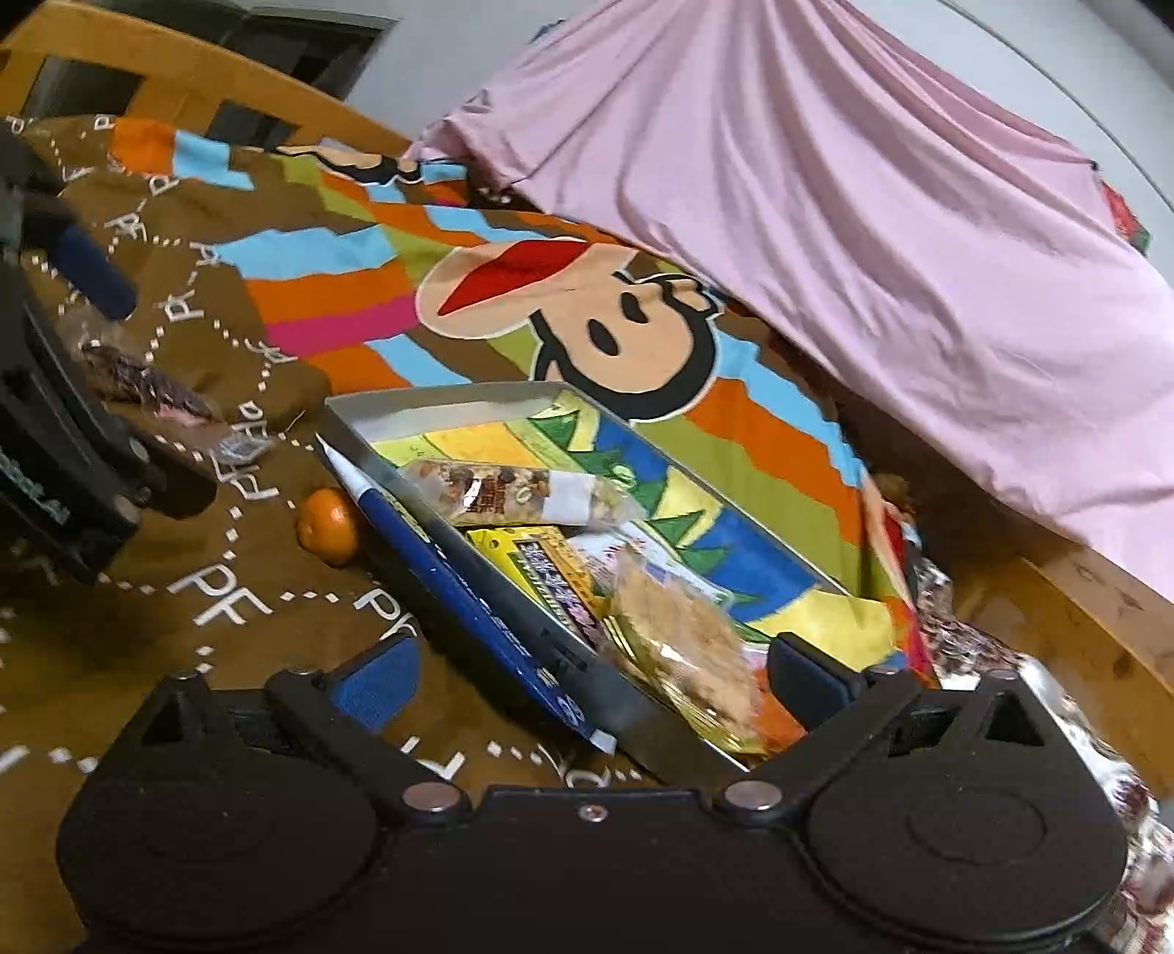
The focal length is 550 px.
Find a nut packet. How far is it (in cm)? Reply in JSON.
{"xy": [467, 492], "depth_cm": 26.1}
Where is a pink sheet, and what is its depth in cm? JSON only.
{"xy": [919, 236], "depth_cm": 58.0}
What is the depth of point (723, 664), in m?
0.225
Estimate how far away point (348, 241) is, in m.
0.404
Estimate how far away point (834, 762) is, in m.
0.062
